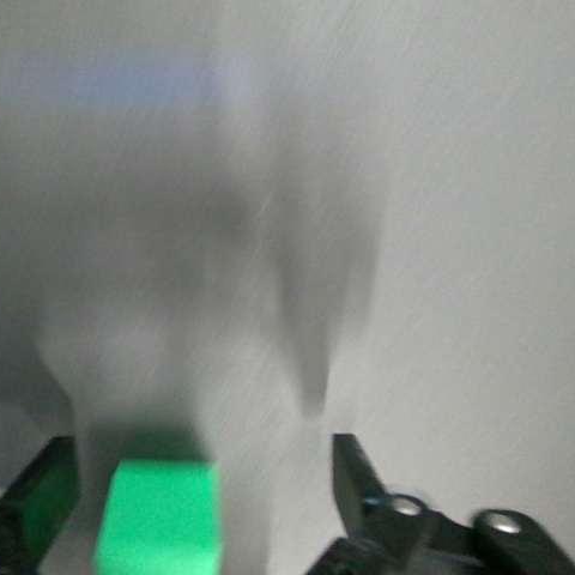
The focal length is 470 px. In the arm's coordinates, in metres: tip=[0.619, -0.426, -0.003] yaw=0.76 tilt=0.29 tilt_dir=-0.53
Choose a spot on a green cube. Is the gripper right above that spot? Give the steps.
Green cube: pixel (159, 515)
Spot straight below the gripper: (205, 468)
Error right in the image ≈ -0.014 m
Error up in the image ≈ 0.007 m, after correcting for the viewing angle (in raw pixels, the point is below the landing spot)
Image right, in the arm's axes = (cos(yaw), sin(yaw)) = (cos(0.76), sin(0.76)) = (0.725, 0.689)
Image up, in the arm's axes = (-sin(yaw), cos(yaw)) = (-0.689, 0.725)
Move = error right * image right + error up * image up = -0.014 * (0.725, 0.689) + 0.007 * (-0.689, 0.725) = (-0.015, -0.005) m
Goal = tip + move = (0.619, -0.426) + (-0.015, -0.005) = (0.604, -0.431) m
Distance to move = sqrt((-0.015)^2 + (-0.005)^2) = 0.016 m
Lined up (within 0.02 m)? 0.016 < 0.02, so yes
